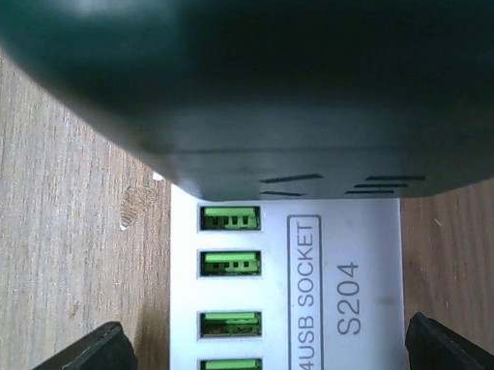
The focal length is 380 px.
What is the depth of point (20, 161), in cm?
10.5
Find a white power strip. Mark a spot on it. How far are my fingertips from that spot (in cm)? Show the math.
Where the fingertips would meet: at (270, 342), depth ~ 9.6 cm
White power strip: at (289, 353), depth ~ 7.8 cm
Forward = object depth - fingertip depth = 7.8 - 9.6 = -1.8 cm
Right of the fingertips ~ 0.4 cm
Down from the fingertips ~ -0.4 cm
Straight-line distance = sqrt(forward**2 + right**2 + down**2) = sqrt((-1.8)**2 + 0.4**2 + (-0.4)**2) = 1.9 cm
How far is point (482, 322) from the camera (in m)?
0.111
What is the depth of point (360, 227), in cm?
8.3
